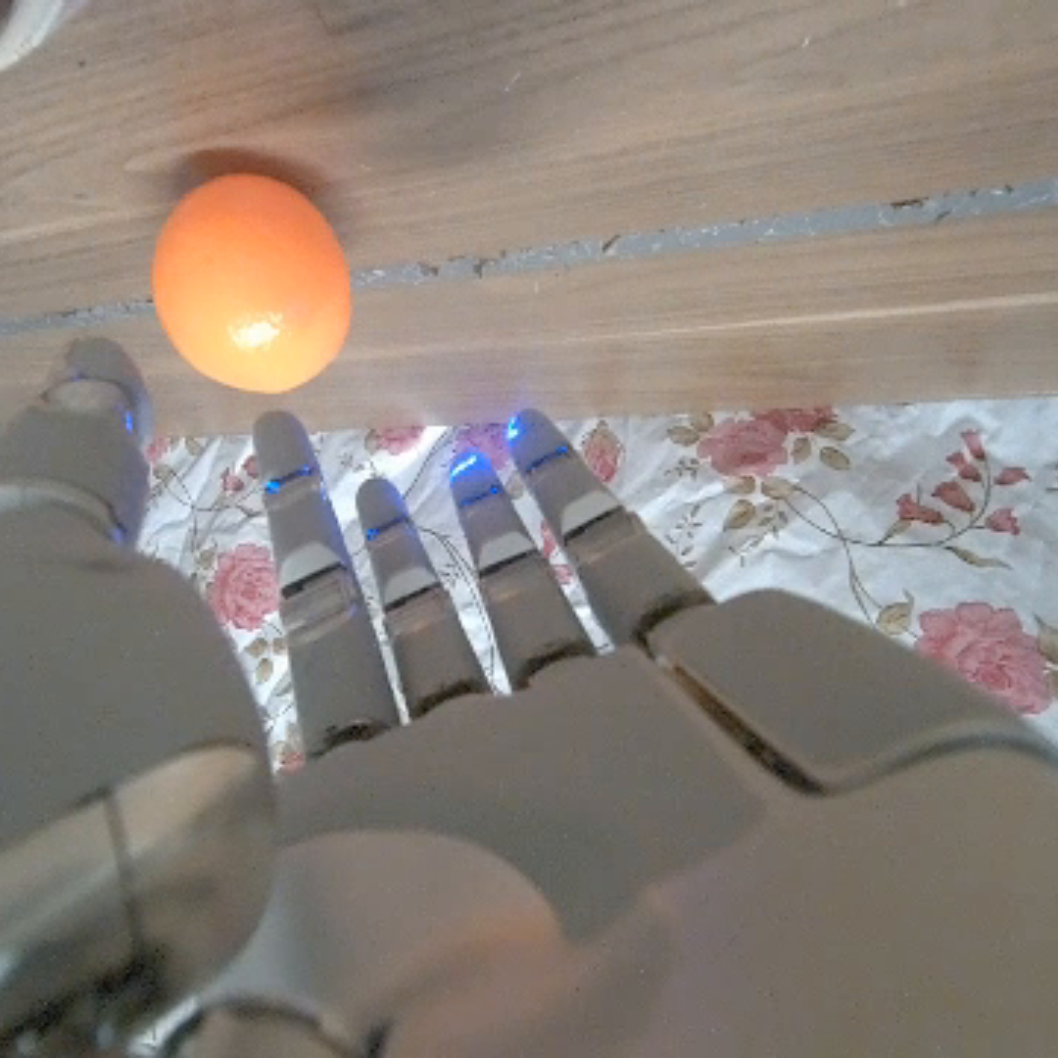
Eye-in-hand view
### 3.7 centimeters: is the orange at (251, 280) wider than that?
yep

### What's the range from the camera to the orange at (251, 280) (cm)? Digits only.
22.8

